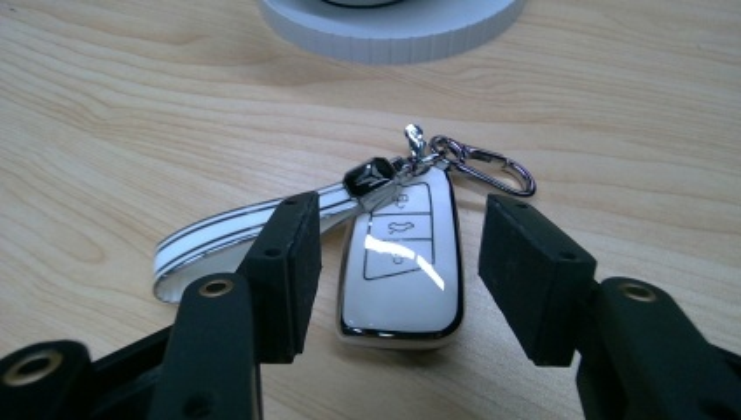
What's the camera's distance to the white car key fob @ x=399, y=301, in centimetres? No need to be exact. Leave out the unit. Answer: 12
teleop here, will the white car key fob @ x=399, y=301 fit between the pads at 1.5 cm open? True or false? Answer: False
